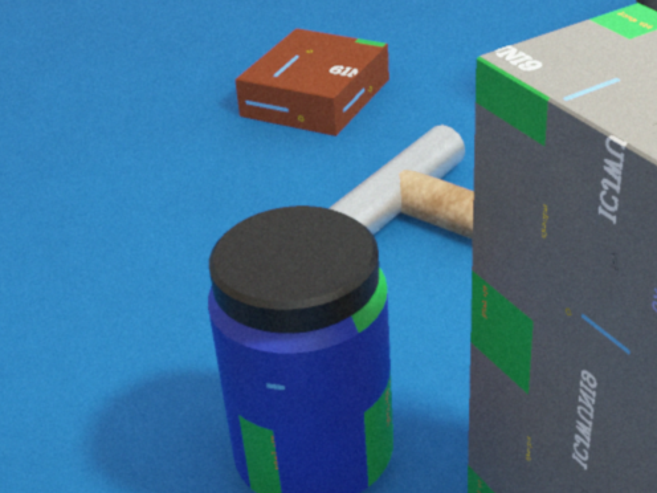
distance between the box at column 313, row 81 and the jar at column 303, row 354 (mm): 332
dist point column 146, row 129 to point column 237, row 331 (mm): 343
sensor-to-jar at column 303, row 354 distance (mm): 371
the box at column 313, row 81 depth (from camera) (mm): 670
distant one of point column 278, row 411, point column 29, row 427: point column 29, row 427
